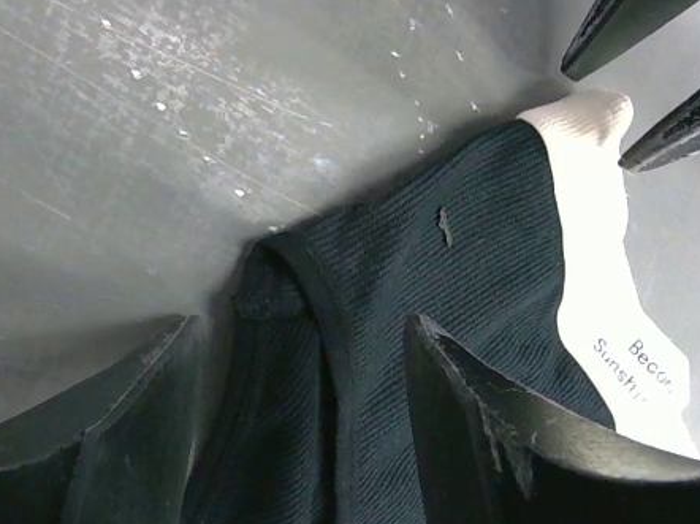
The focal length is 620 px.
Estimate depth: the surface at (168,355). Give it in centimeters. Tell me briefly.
It's 11.3 centimeters away.
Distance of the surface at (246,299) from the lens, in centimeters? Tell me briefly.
Roughly 15.0 centimeters.
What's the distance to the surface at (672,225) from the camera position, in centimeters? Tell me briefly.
It's 26.2 centimeters away.
